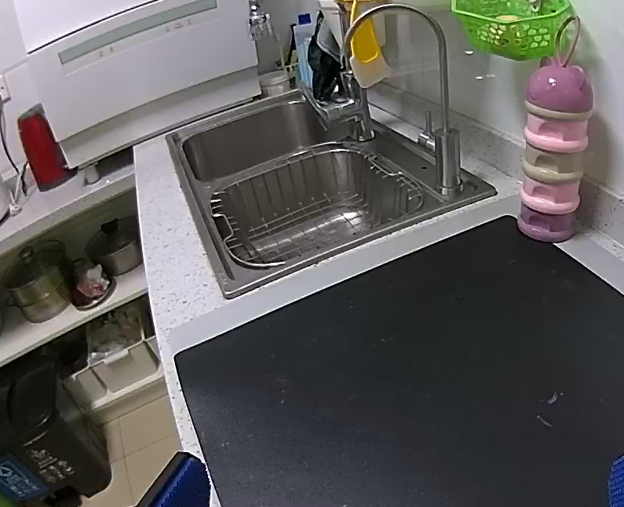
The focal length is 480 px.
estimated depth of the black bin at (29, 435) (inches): 44
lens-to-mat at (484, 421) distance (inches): 14
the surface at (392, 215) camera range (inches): 31
